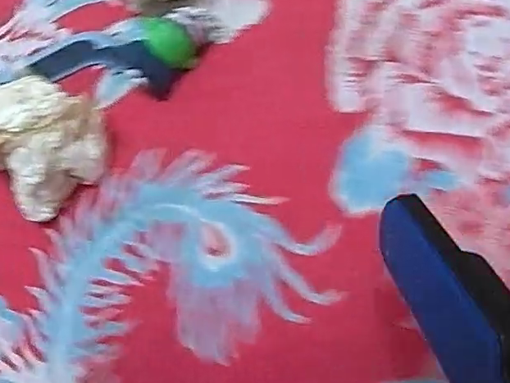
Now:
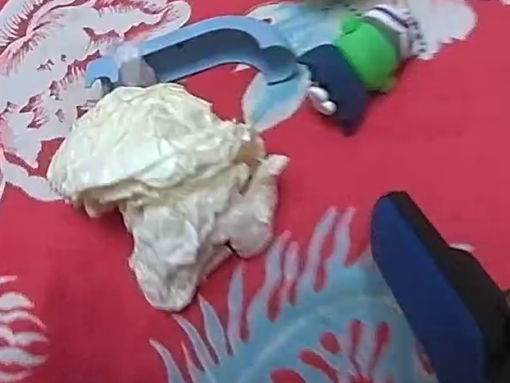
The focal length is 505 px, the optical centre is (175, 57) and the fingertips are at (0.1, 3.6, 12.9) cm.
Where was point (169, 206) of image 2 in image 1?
[25, 145]
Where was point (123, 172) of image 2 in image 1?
out of view
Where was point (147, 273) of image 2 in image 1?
[22, 196]
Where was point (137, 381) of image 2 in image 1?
[22, 276]
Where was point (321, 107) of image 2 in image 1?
[141, 83]
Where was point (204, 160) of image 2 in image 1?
[42, 113]
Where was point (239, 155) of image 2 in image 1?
[68, 112]
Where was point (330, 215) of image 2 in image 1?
[142, 154]
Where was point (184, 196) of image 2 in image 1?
[32, 137]
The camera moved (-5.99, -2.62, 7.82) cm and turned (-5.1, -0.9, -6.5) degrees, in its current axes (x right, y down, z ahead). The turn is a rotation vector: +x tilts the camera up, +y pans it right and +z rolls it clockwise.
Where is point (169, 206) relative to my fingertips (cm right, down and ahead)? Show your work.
In image 1: (25, 145)
Lens distortion: too large to triangulate
Estimated depth ≈ 12.4 cm
Right of the camera ≈ -0.2 cm
Down from the camera ≈ 3.8 cm
From the fingertips = (right, down, depth) − fingertips = (-0.2, 3.8, 12.4) − (0.1, 3.6, 12.9) = (-0.3, 0.2, -0.5) cm
Would closing now pinch that exact spot? yes
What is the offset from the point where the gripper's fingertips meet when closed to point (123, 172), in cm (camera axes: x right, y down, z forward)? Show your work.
In image 1: out of view, so can't triangulate
Estimated depth ≈ 12.3 cm
Right of the camera = (x − centre x) × depth / focal length = (123 − 175) × 12.3 / 505 = -1.3 cm
Down from the camera = (y − centre y) × depth / focal length = (172 − 57) × 12.3 / 505 = 2.8 cm
From the fingertips = (right, down, depth) − fingertips = (-1.3, 2.8, 12.3) − (0.1, 3.6, 12.9) = (-1.4, -0.8, -0.6) cm
Would closing now pinch that exact spot? yes
